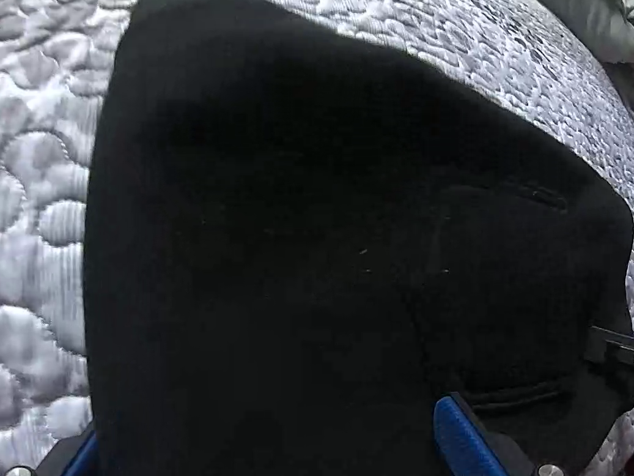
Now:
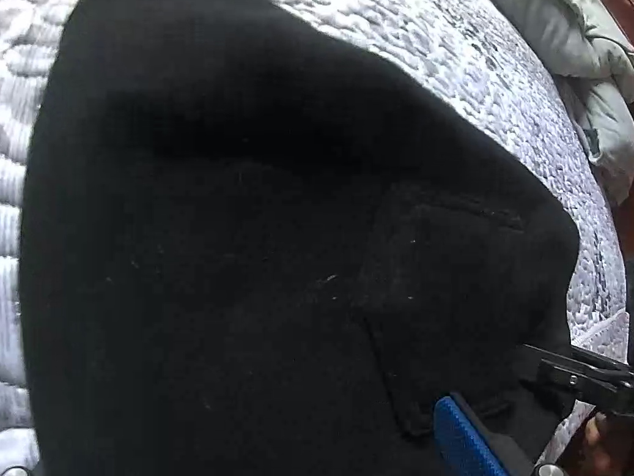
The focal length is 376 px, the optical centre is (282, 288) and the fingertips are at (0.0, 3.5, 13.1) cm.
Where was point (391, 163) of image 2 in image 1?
[432, 156]
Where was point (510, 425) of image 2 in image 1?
[570, 409]
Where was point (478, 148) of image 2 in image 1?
[522, 138]
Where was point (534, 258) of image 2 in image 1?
[584, 242]
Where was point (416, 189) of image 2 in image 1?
[459, 179]
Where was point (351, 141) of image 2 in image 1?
[390, 136]
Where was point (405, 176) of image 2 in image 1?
[447, 167]
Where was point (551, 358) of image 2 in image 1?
[615, 338]
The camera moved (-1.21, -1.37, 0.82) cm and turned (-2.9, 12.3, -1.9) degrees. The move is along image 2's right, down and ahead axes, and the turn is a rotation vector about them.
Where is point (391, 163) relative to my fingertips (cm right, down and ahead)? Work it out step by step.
In image 1: (432, 156)
Lens distortion: too large to triangulate
Estimated depth ~ 12.6 cm
Right of the camera ~ 3.9 cm
Down from the camera ~ -4.5 cm
From the fingertips = (right, down, depth) - fingertips = (3.9, -4.5, 12.6) - (0.0, 3.5, 13.1) = (3.9, -8.0, -0.5) cm
Between the fingers? no
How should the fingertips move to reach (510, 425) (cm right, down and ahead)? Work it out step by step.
In image 1: (570, 409)
Lens distortion: too large to triangulate
Estimated depth ~ 16.3 cm
Right of the camera ~ 12.1 cm
Down from the camera ~ 7.3 cm
From the fingertips = (right, down, depth) - fingertips = (12.1, 7.3, 16.3) - (0.0, 3.5, 13.1) = (12.1, 3.8, 3.2) cm
Between the fingers? no
